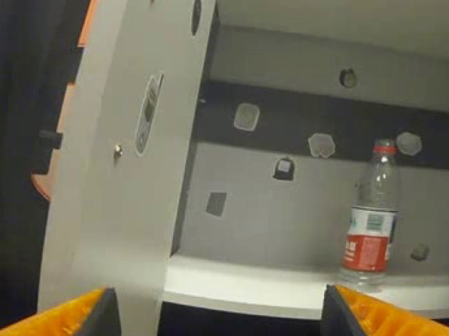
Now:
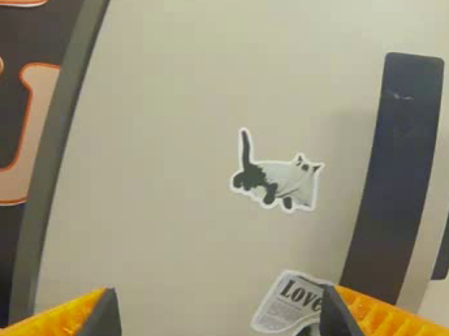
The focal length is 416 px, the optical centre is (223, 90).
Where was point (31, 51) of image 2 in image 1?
hidden
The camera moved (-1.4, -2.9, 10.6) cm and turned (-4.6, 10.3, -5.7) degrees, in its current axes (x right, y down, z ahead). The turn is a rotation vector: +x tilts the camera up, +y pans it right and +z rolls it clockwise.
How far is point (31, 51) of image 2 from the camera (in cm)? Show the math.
Same point in image 1: hidden, so can't triangulate
Depth ≈ 71.5 cm
